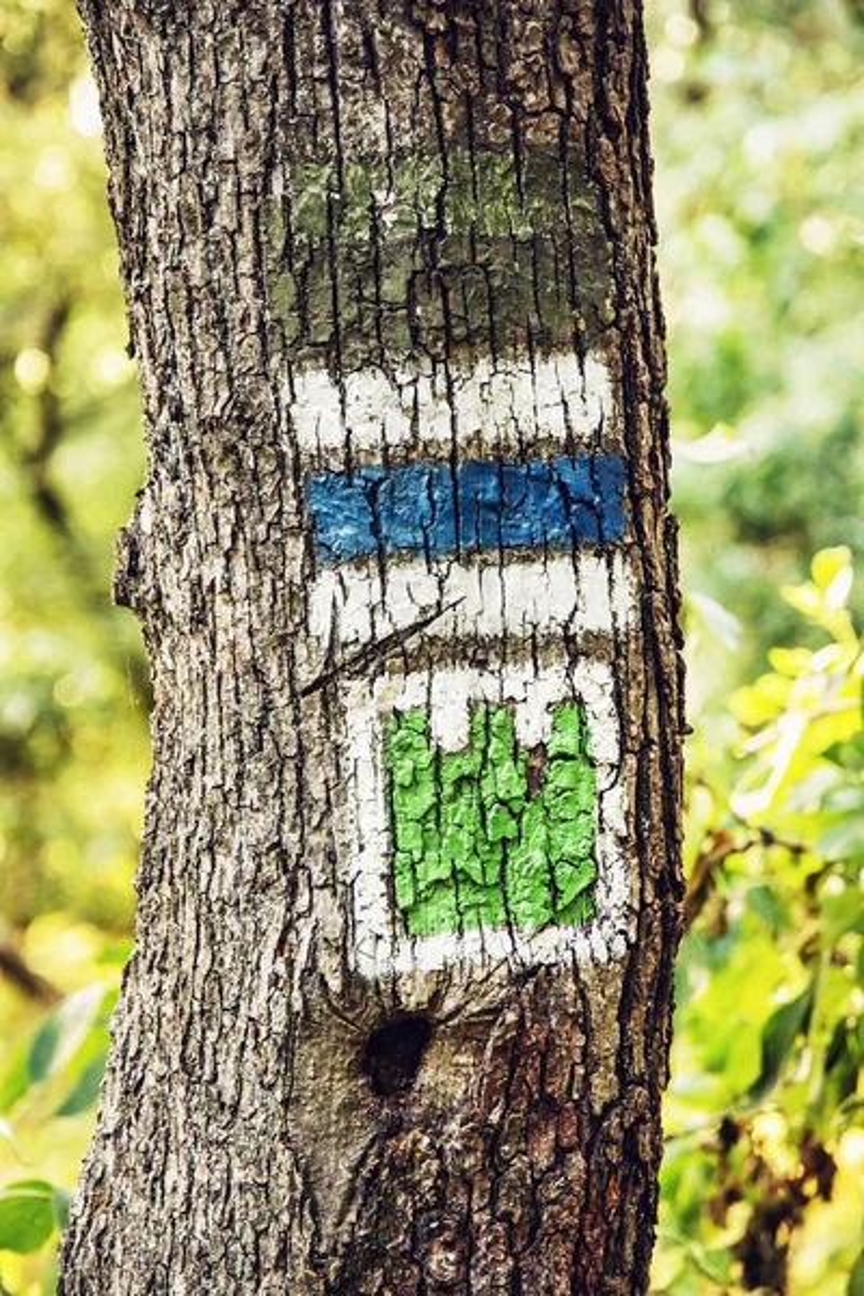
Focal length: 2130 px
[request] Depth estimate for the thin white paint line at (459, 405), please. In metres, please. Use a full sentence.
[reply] In this image, the depth of the thin white paint line at (459, 405) is roughly 0.684m.
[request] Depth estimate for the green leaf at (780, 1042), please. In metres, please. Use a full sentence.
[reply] In this image, the depth of the green leaf at (780, 1042) is roughly 0.933m.
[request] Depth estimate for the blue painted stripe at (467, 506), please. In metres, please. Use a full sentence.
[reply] In this image, the depth of the blue painted stripe at (467, 506) is roughly 0.686m.
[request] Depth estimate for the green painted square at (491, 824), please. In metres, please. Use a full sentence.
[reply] In this image, the depth of the green painted square at (491, 824) is roughly 0.693m.
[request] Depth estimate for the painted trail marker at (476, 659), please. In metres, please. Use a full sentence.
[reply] In this image, the depth of the painted trail marker at (476, 659) is roughly 0.689m.
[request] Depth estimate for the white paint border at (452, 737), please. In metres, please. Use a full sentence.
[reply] In this image, the depth of the white paint border at (452, 737) is roughly 0.691m.
